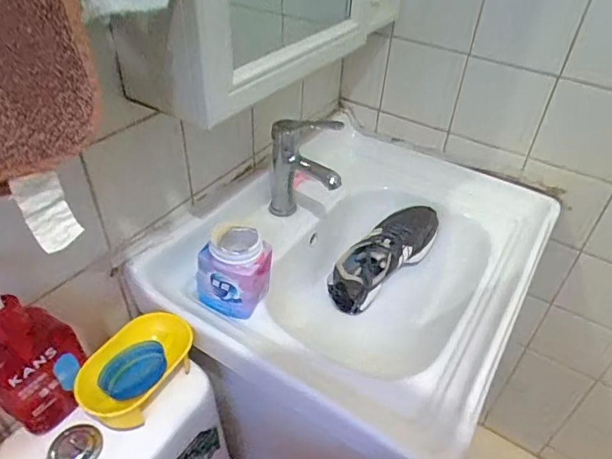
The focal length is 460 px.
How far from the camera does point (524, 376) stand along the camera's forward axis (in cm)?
119.4

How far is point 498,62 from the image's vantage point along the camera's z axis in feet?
2.656

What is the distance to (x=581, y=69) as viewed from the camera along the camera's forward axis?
2.441 ft

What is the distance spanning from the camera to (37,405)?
524 mm

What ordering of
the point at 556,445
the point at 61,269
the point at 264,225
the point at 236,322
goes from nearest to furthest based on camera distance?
1. the point at 61,269
2. the point at 236,322
3. the point at 264,225
4. the point at 556,445

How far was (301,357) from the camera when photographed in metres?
0.631

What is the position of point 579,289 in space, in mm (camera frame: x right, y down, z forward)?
(567, 124, 964)

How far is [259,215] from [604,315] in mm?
742

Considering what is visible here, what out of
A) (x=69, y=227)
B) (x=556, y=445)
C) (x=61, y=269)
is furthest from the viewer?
(x=556, y=445)

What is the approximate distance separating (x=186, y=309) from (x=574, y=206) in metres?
0.724

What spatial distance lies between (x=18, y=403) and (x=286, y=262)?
19.19 inches

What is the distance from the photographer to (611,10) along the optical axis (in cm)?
69.0

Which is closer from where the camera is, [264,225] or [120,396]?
[120,396]

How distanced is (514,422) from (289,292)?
85.1 centimetres

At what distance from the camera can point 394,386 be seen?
60.3cm

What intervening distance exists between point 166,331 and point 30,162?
376mm

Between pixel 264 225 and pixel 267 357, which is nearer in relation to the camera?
pixel 267 357

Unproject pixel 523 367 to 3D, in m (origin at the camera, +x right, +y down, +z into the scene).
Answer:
(0.551, 0.351, 1.180)

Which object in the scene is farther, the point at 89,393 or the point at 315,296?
the point at 315,296

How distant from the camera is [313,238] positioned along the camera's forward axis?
2.908ft

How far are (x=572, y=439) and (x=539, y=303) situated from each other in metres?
0.489

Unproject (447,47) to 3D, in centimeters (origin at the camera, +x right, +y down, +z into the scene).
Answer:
(25.4, -32.6, 83.1)

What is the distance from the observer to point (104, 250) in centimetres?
62.6
